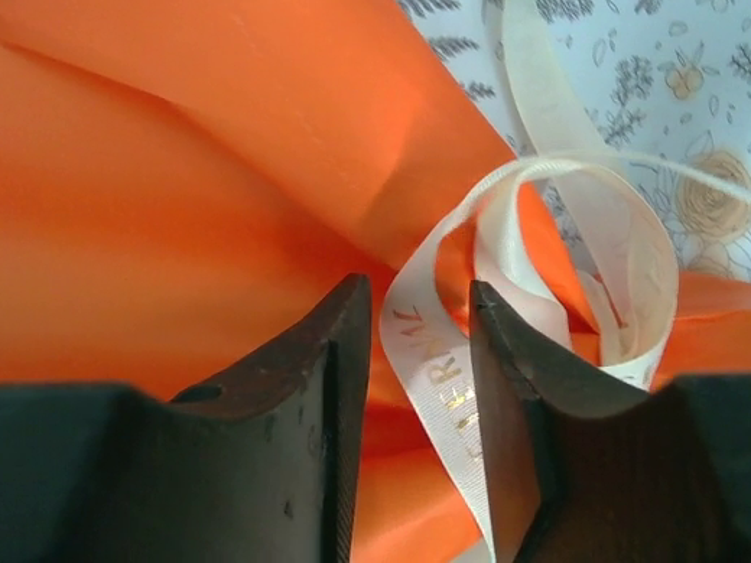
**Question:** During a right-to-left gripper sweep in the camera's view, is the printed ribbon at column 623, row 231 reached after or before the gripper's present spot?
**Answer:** before

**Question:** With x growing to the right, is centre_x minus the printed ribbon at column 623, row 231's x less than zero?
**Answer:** yes

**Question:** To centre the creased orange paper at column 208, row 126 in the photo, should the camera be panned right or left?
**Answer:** left

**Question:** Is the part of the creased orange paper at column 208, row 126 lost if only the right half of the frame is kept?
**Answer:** yes

